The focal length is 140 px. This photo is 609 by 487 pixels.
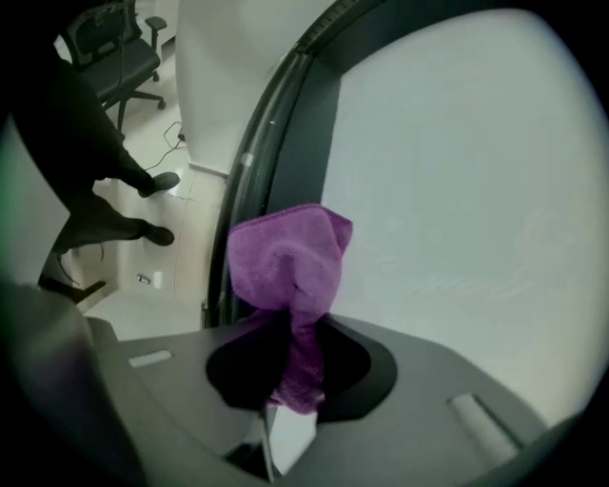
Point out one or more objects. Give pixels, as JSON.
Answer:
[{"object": "purple cloth", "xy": [286, 262]}, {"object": "pale glass", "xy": [457, 191]}]

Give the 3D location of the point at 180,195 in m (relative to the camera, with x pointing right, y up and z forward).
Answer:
(-0.834, 0.309, 0.755)

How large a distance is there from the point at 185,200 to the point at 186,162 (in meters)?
0.261

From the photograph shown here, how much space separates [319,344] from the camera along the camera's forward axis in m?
0.088

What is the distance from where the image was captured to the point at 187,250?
826 mm

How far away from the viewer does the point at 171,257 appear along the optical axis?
78.2cm

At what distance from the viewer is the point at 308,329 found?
89 millimetres

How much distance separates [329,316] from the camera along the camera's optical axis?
0.091m

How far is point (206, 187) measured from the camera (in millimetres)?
817

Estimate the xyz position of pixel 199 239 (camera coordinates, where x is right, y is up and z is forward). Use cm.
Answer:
(-72.2, 1.7, 84.9)

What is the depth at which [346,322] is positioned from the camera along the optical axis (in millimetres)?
80

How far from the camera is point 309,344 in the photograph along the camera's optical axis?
0.283ft
